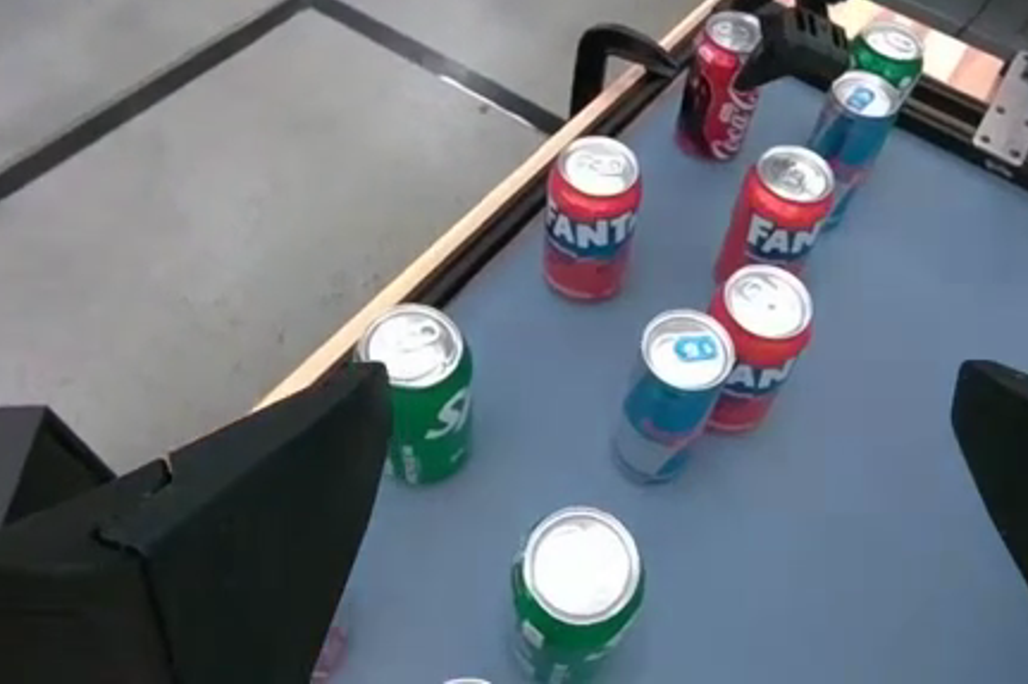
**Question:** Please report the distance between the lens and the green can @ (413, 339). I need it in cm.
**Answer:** The green can @ (413, 339) sits about 43.4 cm away.

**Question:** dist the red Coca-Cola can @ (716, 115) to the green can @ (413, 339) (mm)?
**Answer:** 348 mm

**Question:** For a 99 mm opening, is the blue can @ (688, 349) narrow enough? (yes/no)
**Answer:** Yes

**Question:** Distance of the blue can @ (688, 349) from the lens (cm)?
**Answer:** Maybe 43.8 cm.

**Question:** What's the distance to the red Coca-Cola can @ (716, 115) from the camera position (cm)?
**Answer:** Estimated at 66.0 cm.

